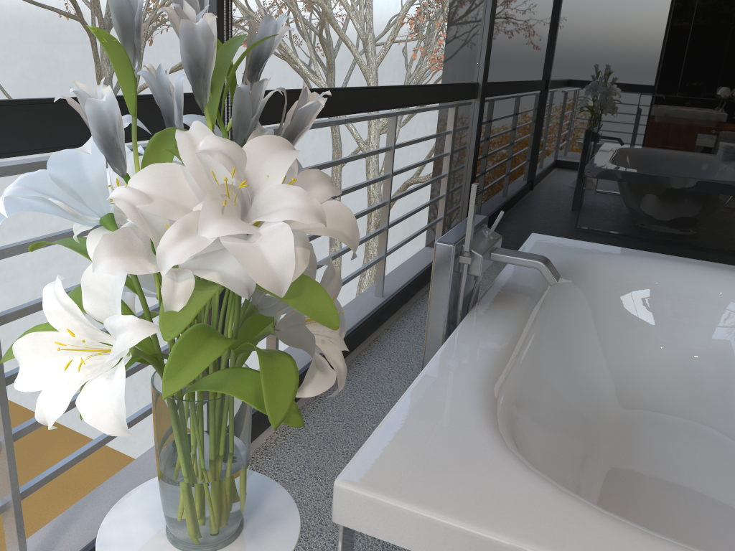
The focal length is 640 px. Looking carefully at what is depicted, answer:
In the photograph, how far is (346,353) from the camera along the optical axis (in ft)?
8.63

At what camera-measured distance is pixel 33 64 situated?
7.62ft

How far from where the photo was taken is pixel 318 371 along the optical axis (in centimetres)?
78

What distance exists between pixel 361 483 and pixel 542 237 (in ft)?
6.14

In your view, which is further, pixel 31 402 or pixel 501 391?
pixel 31 402

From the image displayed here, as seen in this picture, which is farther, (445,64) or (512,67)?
(445,64)

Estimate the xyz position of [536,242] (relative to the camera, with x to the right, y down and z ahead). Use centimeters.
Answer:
(70, -11, 264)

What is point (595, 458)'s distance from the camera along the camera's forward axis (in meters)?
1.99

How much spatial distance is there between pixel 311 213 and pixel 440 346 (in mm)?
1214

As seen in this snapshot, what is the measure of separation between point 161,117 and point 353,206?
1933 mm

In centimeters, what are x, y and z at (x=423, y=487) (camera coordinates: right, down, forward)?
(9, 37, 108)

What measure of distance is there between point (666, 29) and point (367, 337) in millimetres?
2315

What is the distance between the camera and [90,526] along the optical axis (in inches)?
136

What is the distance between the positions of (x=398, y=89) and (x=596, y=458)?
1585 millimetres

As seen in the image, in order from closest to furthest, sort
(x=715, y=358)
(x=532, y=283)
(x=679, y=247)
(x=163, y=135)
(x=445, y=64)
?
(x=163, y=135), (x=532, y=283), (x=715, y=358), (x=679, y=247), (x=445, y=64)

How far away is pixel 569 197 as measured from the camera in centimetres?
382

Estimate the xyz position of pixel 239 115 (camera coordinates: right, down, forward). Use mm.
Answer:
(-163, -196, 811)

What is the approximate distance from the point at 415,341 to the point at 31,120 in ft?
6.55

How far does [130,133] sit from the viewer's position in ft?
4.27

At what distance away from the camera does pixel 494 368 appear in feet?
5.04

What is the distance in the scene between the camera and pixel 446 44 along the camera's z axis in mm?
5970

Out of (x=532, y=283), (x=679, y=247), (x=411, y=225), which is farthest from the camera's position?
(x=411, y=225)

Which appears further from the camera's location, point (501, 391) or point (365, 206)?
point (365, 206)
